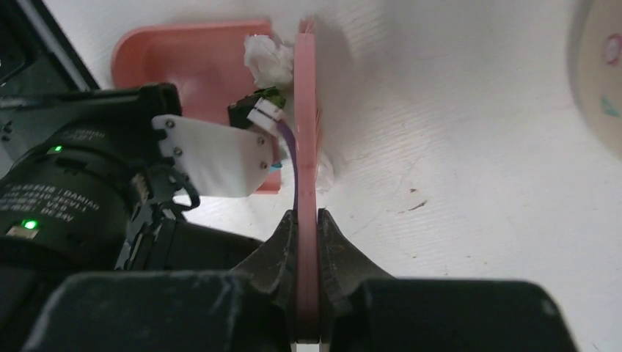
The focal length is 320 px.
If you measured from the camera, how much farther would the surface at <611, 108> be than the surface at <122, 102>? 3.0 cm.
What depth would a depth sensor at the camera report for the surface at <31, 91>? 31.1 cm.
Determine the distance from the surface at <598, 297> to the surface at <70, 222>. 39.4 cm.
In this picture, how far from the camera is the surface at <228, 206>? 32.1 cm.
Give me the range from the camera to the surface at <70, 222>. 12.4 cm.
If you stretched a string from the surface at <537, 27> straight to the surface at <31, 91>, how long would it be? 43.6 cm.
